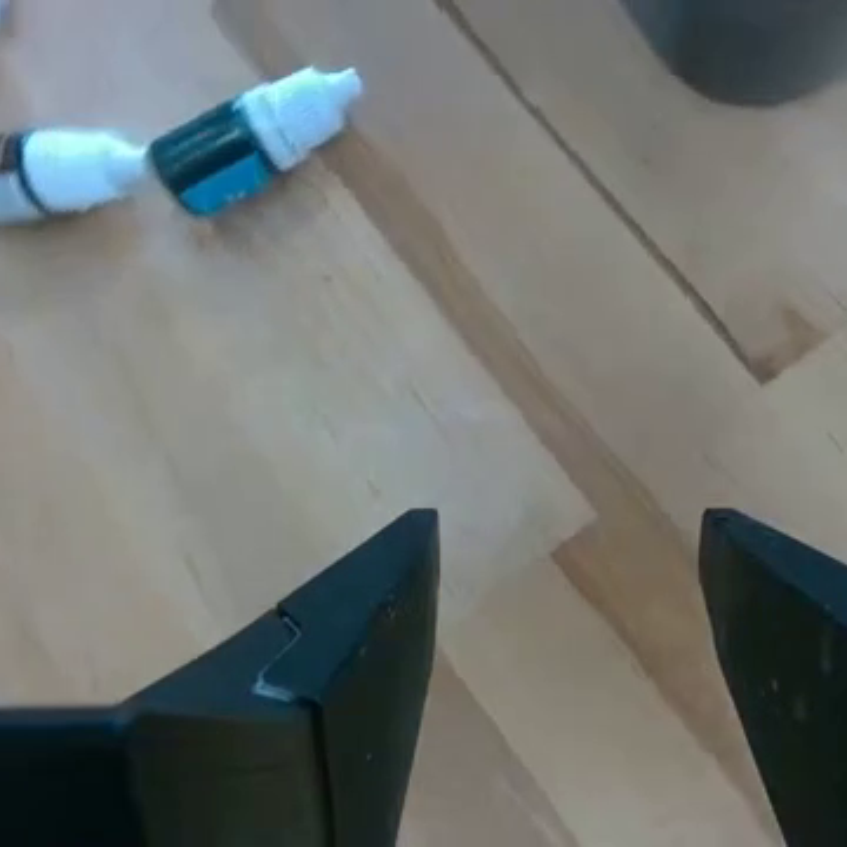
**Question:** real length of the blue-labelled bottle at <222, 156>? I need it in millimeters.
**Answer:** 47

**Question:** depth of the blue-labelled bottle at <222, 156>
I need it in millimeters.
**Answer:** 163

